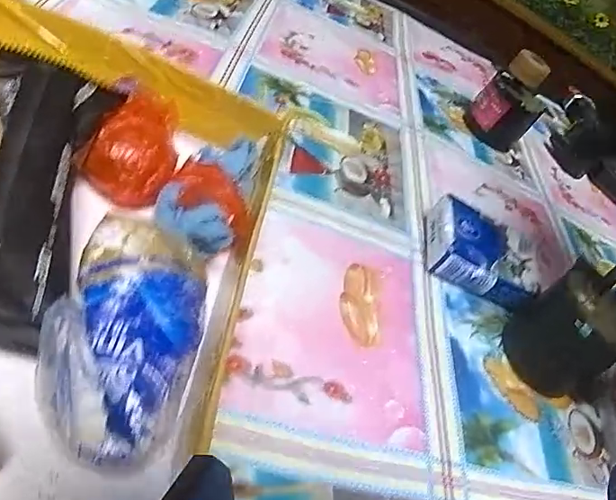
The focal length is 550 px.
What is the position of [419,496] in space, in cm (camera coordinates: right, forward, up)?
(4.4, 21.2, -10.3)

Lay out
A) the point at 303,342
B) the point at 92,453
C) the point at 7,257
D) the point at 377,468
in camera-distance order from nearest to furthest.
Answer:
the point at 92,453, the point at 7,257, the point at 377,468, the point at 303,342

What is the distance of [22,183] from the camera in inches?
7.28

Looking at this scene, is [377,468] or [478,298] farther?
[478,298]

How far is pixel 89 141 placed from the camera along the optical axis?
0.738 ft

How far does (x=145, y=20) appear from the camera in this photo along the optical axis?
1.228ft

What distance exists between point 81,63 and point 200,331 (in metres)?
0.166

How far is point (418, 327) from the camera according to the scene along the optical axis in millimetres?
283

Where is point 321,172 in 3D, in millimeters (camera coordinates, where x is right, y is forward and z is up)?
(7, 339, 48)

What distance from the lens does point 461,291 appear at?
32.0 centimetres

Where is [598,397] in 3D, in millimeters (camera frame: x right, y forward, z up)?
(184, 311, -94)

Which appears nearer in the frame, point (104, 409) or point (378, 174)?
point (104, 409)

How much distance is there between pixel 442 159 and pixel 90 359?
1.075 ft

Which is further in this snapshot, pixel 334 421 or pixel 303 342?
pixel 303 342

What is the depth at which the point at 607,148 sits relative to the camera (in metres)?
0.224

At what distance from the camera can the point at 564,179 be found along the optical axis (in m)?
0.532

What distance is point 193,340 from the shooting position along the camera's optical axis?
0.186m

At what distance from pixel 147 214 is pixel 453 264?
0.172m

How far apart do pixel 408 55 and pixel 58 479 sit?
0.514 metres

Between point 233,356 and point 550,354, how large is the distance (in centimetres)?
16.6

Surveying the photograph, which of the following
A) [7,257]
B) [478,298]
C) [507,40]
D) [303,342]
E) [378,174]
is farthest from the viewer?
[507,40]

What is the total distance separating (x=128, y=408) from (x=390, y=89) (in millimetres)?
378

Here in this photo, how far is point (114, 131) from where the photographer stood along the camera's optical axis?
0.235 metres
